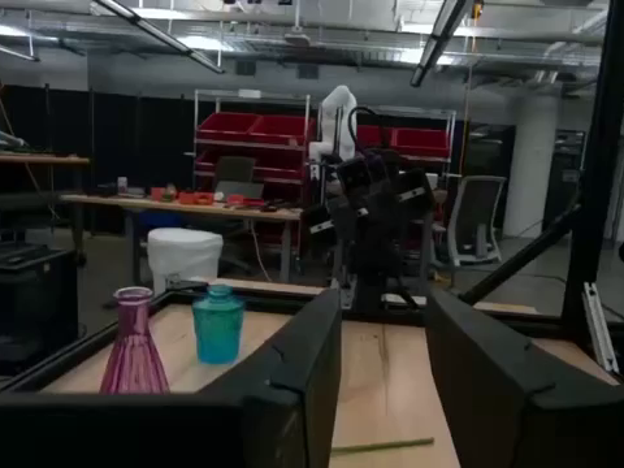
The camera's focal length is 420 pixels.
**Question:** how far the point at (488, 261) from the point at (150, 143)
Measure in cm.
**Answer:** About 322cm.

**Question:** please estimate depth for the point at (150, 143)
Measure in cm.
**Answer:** About 414cm.

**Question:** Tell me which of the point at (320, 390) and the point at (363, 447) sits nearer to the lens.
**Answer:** The point at (320, 390).

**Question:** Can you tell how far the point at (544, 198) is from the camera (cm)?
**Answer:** About 470cm.

